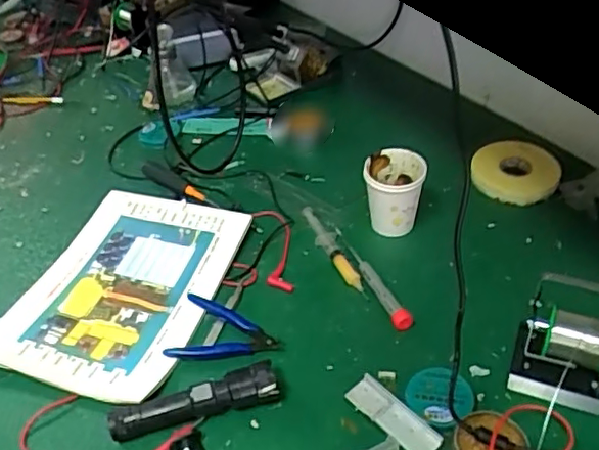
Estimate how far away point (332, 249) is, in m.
0.75
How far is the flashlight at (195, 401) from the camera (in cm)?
60.8
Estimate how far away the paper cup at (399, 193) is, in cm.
77.3
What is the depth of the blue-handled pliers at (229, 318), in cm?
68.1
